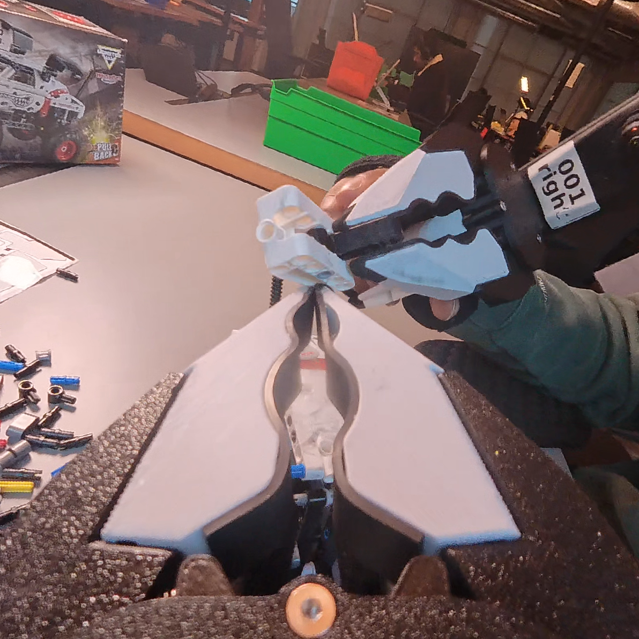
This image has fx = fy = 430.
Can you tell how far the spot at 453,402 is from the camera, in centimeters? Close to 8.8 cm.
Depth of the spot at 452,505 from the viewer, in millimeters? Depth: 67 mm.
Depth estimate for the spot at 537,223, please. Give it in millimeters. 250 mm from the camera.
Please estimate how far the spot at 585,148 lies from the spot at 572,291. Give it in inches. The distance is about 7.2 in.
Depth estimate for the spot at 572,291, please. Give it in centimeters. Its depth is about 37.2 cm.
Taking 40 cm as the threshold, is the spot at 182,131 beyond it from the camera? Yes.
